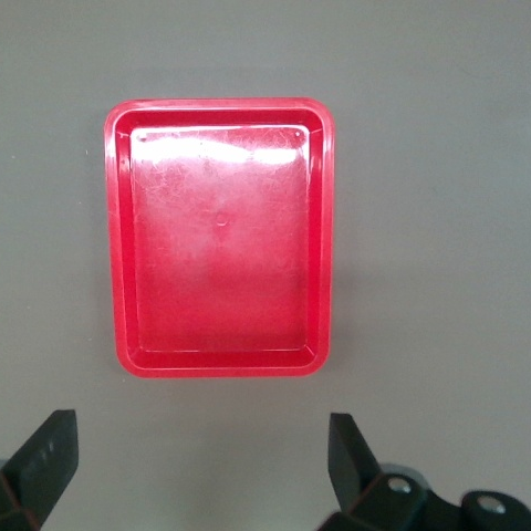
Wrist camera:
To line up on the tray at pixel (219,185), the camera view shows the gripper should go up.
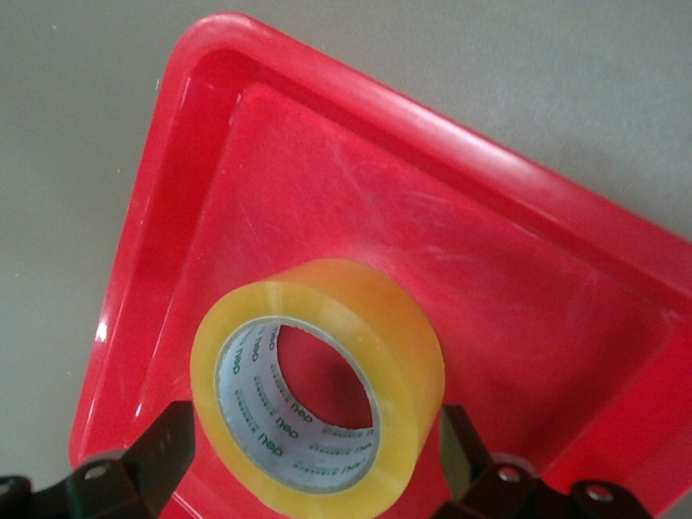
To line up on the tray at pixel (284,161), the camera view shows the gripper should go up.
